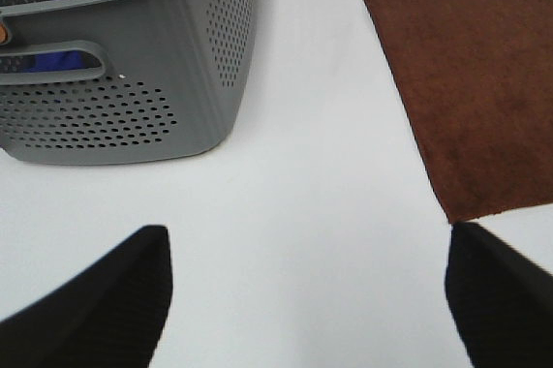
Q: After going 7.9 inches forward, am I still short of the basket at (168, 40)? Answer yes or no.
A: Yes.
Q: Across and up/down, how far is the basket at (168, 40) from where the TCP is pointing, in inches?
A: 3.9 inches to the left and 0.4 inches up.
